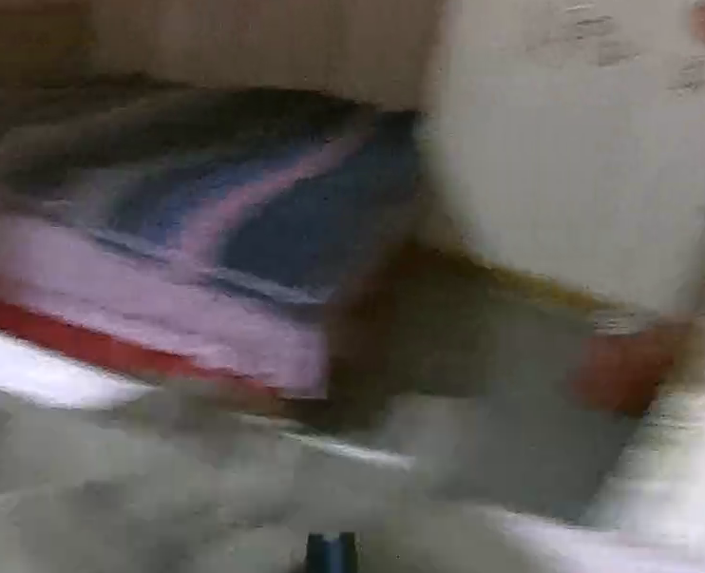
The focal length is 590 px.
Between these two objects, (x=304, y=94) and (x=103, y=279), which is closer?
(x=103, y=279)

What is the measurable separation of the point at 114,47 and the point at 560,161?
2614 mm

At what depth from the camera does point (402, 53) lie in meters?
2.818

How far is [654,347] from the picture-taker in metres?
1.716

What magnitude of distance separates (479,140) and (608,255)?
2.390 ft

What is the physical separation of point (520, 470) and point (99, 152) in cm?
149.7

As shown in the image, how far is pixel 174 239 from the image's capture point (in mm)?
1210

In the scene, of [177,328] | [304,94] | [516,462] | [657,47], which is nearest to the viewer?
[177,328]

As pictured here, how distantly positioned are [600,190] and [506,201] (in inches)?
15.93

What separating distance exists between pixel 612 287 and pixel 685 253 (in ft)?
1.223

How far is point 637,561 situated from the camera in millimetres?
305

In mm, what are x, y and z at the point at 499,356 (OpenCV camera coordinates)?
(507, 232, 1965)

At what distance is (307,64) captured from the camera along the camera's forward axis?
9.739 ft

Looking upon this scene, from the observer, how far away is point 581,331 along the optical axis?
90.20 inches

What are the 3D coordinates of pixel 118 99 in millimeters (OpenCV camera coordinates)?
(-1014, -871, 2372)

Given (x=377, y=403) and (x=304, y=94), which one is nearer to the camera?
(x=377, y=403)

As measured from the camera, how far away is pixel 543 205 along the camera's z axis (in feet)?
7.723

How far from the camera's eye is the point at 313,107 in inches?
103.72

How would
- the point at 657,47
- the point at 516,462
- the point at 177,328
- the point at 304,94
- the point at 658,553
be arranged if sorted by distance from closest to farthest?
the point at 658,553 < the point at 177,328 < the point at 516,462 < the point at 657,47 < the point at 304,94

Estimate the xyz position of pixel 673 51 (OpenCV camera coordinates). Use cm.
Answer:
(125.9, -99.1, 194.8)

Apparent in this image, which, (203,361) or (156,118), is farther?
(156,118)

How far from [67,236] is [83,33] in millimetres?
2588

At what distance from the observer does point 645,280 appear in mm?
2331
